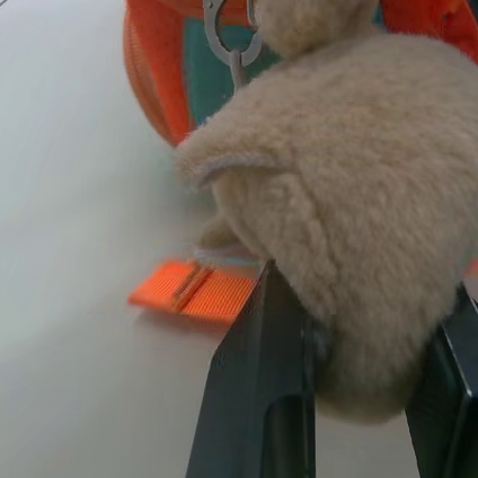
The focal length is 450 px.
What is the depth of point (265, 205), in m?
0.070
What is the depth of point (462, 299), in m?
0.071
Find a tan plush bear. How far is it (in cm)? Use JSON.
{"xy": [372, 214], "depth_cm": 6.3}
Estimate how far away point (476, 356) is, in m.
0.062
